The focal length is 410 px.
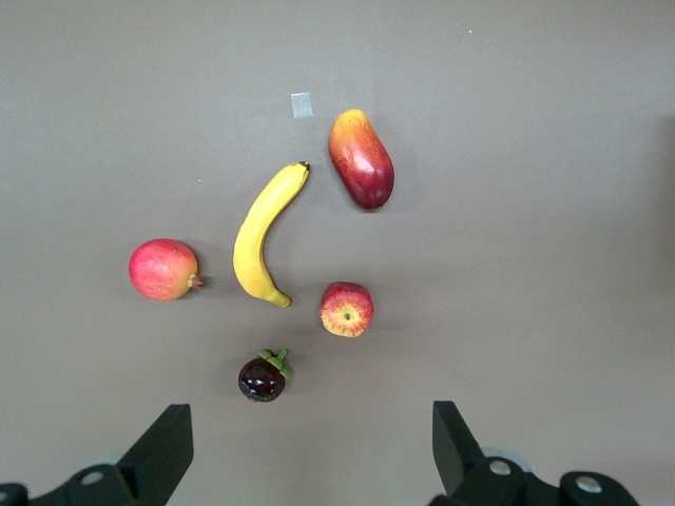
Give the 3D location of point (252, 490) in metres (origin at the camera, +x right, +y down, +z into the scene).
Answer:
(-0.132, 0.349, 0.607)

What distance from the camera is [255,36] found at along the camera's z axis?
495 millimetres

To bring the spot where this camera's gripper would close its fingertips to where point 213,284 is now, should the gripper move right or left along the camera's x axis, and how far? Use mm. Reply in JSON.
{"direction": "left", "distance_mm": 161}

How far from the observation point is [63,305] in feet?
1.795

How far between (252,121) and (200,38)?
11.4cm

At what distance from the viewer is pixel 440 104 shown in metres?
0.516

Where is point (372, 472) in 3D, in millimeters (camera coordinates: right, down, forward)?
(48, 322, 608)

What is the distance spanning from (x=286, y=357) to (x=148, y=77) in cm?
40.3

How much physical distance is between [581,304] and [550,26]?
0.367 metres

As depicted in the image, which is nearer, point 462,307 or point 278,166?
point 278,166

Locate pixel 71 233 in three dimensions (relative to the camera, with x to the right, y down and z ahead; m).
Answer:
(-0.353, -0.032, 0.530)

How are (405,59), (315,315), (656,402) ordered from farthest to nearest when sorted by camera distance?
(656,402)
(315,315)
(405,59)

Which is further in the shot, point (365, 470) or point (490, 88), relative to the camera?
point (365, 470)

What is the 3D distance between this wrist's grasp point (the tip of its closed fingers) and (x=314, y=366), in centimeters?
42.1

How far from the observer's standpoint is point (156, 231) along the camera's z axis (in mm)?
534

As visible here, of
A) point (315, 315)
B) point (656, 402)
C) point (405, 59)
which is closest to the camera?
point (405, 59)

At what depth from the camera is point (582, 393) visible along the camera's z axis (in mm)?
595

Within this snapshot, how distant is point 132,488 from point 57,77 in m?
0.560

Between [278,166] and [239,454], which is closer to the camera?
[278,166]

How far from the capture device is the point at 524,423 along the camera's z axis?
1.970 ft

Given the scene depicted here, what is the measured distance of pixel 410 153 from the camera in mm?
526

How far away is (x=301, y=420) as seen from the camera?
1.931 feet

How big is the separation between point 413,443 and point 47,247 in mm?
575

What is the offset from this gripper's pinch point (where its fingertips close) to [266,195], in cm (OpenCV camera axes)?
(-8.0, -13.7, 33.0)

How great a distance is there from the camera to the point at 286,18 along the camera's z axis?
49.3 cm

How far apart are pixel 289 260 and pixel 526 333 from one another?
1.141ft

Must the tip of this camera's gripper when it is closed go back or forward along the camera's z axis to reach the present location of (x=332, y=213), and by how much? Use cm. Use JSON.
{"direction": "forward", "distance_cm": 37.4}
